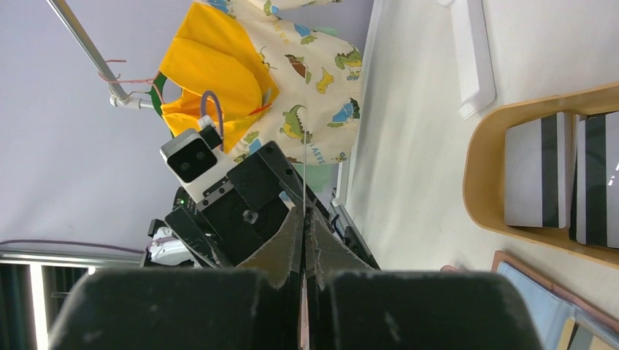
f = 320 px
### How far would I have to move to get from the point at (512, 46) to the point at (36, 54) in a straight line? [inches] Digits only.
37.4

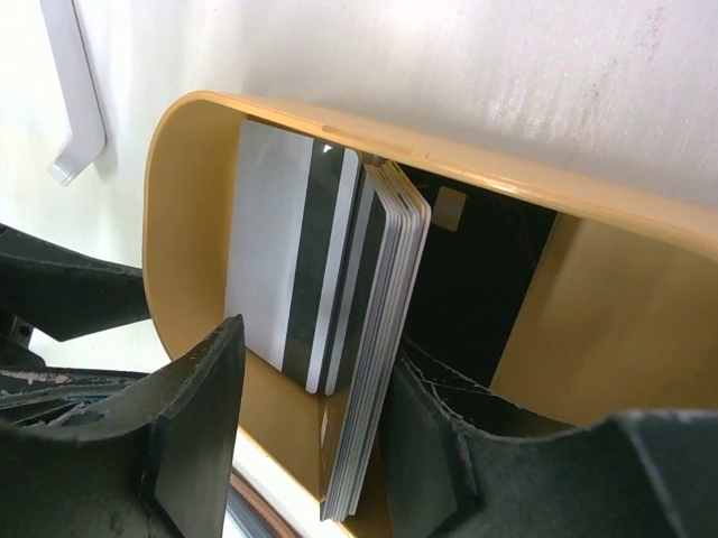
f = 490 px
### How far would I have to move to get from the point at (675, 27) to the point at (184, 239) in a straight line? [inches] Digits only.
6.1

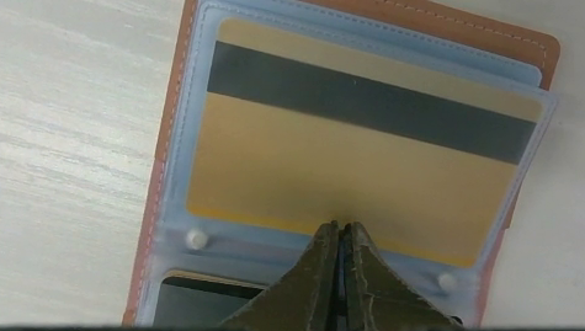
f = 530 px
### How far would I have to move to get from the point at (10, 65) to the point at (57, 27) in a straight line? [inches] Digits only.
0.6

